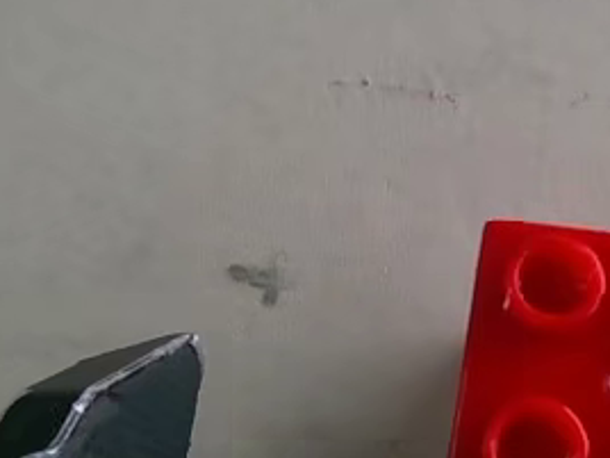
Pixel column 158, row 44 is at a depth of 15cm.
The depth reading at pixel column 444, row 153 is 14cm.
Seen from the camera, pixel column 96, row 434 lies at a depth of 8cm.
